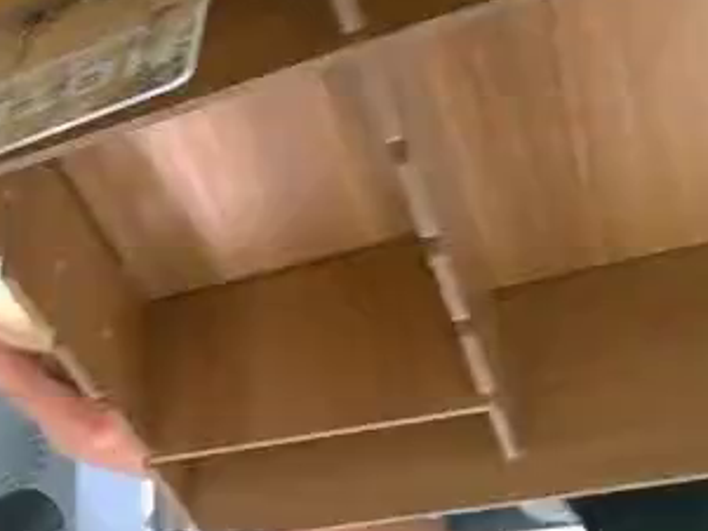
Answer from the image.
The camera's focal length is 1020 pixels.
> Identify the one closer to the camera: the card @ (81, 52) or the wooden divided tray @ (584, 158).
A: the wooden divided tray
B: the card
B
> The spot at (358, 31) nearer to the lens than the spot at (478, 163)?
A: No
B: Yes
B
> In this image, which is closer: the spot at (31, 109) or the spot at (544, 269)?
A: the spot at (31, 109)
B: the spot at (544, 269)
A
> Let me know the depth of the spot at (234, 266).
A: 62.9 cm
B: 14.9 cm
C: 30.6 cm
C
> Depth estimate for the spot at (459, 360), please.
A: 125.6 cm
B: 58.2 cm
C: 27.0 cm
C
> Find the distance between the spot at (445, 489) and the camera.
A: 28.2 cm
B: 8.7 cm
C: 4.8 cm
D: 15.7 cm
A
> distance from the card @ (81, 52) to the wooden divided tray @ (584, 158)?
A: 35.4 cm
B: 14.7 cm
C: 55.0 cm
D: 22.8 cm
B
